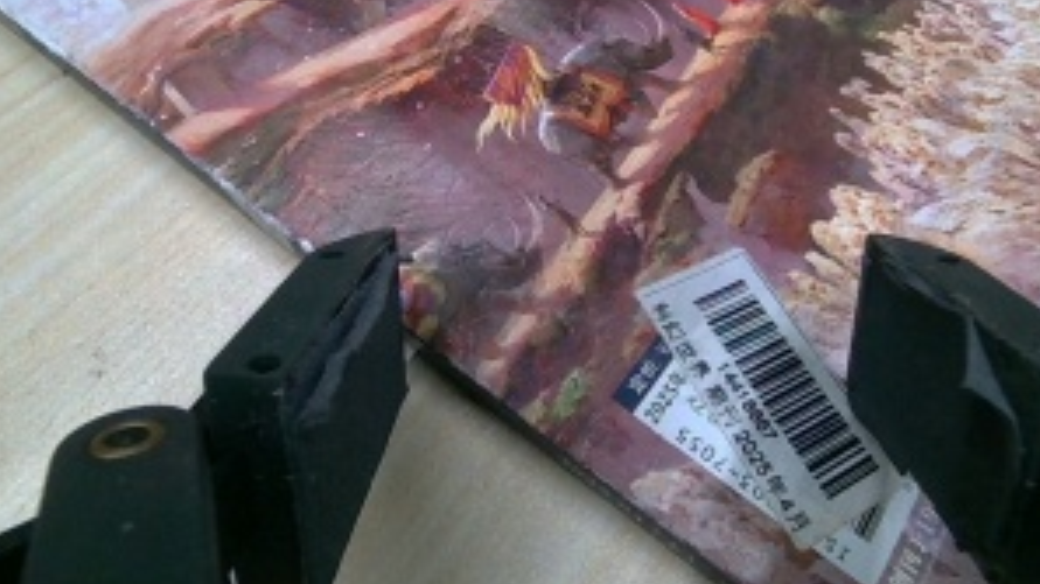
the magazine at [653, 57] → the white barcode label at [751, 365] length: 61 millimetres.
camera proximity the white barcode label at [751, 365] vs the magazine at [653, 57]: The white barcode label.
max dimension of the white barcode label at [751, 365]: 41 millimetres.
